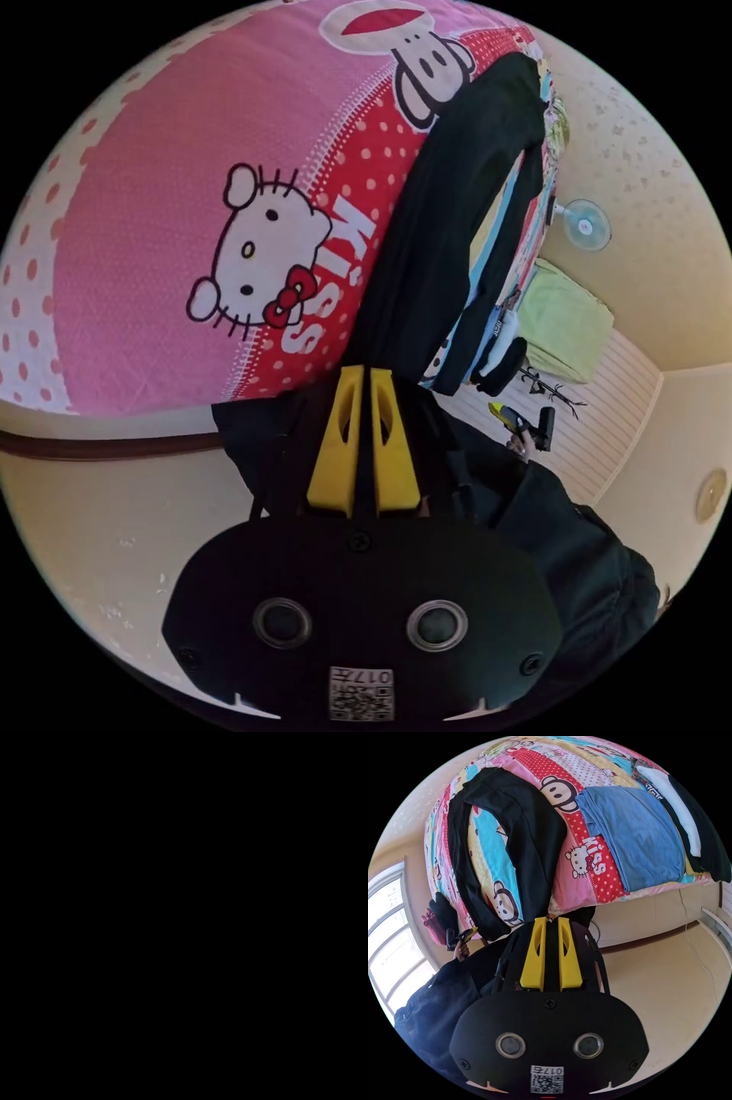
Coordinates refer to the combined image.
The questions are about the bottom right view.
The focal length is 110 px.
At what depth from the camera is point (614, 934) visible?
2.767ft

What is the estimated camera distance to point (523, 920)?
1.099ft

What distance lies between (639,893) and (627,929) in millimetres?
714

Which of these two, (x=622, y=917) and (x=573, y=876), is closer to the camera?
(x=573, y=876)

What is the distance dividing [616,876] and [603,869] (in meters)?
0.036

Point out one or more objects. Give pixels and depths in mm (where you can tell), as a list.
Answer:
- cartoon-print bedspread [584,857]: 225 mm
- black pants [531,834]: 216 mm
- window [390,933]
- folded blue garment [633,838]

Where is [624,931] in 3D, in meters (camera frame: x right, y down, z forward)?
(0.645, 0.077, 0.797)

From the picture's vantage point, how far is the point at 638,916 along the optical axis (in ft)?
2.347

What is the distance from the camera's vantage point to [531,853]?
23.3 centimetres

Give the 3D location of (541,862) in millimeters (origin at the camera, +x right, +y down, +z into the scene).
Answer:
(-22, -142, 232)

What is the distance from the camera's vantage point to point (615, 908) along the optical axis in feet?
2.516

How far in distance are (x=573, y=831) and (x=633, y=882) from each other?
0.635ft

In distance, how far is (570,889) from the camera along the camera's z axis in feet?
0.858

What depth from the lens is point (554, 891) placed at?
10.79 inches

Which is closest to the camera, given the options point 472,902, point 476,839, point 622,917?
point 476,839

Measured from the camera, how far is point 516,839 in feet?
0.789

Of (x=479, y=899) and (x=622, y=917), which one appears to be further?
(x=622, y=917)

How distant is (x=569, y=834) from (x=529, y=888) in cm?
17.7
